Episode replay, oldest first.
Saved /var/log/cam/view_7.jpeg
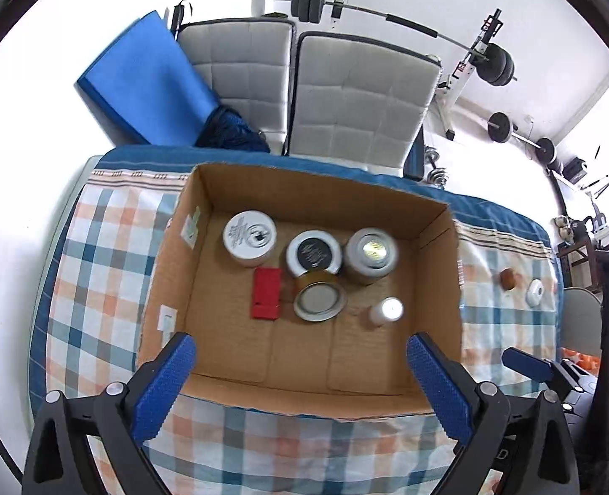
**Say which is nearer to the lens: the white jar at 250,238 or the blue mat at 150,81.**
the white jar

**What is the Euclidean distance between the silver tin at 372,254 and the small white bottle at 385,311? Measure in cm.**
7.4 centimetres

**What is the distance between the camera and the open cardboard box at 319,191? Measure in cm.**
32.1 centimetres

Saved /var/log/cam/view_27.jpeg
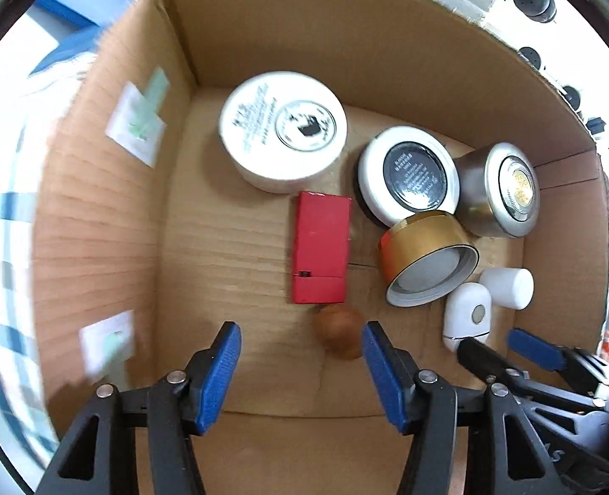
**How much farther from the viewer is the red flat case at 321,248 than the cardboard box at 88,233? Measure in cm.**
7.6 centimetres

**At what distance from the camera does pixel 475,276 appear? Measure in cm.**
18.3 centimetres

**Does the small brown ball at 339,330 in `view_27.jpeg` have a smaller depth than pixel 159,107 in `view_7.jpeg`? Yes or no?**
yes

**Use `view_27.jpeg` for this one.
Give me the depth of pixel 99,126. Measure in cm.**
7.2 centimetres

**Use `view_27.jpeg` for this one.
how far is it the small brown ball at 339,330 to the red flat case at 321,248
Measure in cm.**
5.0 centimetres

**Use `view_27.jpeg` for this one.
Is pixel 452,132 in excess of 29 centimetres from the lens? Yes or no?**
no

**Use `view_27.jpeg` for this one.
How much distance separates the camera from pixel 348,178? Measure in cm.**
16.9 centimetres

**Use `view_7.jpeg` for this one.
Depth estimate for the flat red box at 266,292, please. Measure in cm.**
33.6 centimetres

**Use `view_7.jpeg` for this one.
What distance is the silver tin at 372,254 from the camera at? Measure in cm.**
32.1 centimetres

